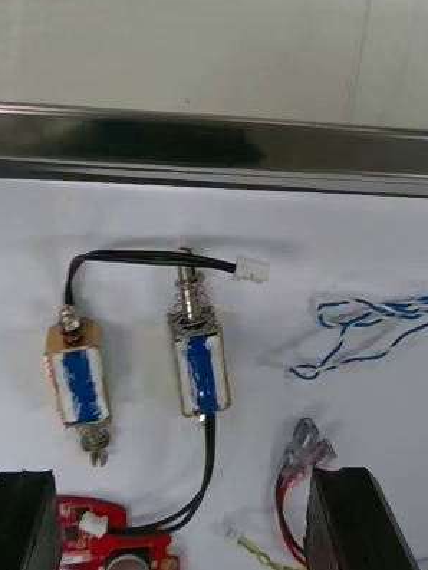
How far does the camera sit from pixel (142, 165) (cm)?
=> 13.0 centimetres.
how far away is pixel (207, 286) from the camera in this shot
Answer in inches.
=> 6.9 inches.
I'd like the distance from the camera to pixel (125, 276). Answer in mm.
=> 171 millimetres.
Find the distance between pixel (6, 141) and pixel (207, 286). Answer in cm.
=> 7.8 centimetres.
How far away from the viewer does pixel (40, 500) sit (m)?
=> 0.099 metres.
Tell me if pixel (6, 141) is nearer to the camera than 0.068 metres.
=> No.
